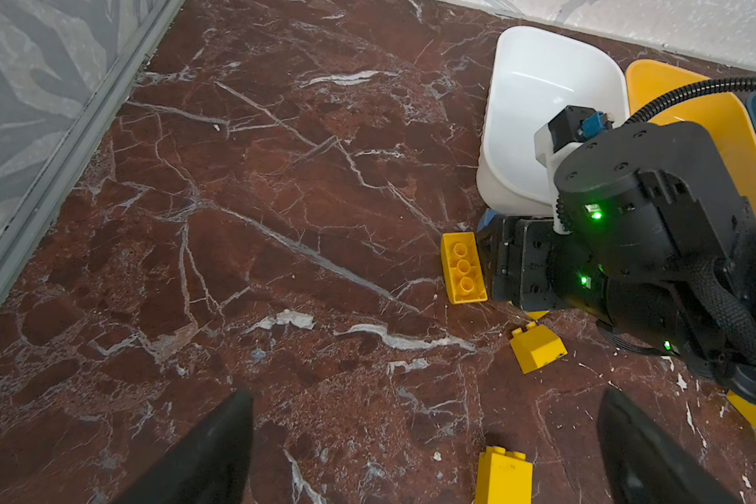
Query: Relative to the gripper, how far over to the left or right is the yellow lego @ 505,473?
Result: Right: 6.1 cm
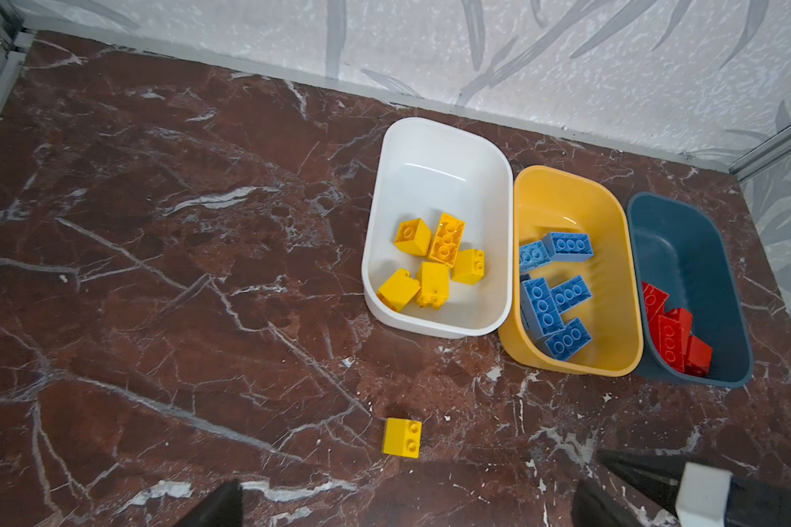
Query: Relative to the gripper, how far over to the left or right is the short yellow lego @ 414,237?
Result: Right: 1.4 cm
